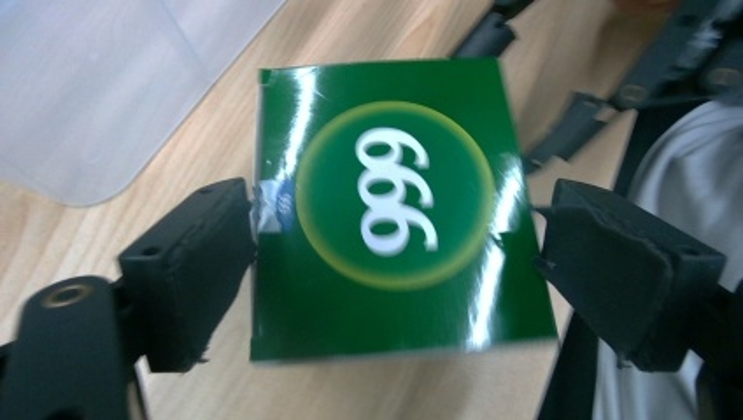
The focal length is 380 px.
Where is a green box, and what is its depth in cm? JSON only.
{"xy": [395, 272], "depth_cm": 9.7}
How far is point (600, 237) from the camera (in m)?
0.08
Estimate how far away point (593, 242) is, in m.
0.08
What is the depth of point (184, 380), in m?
0.16
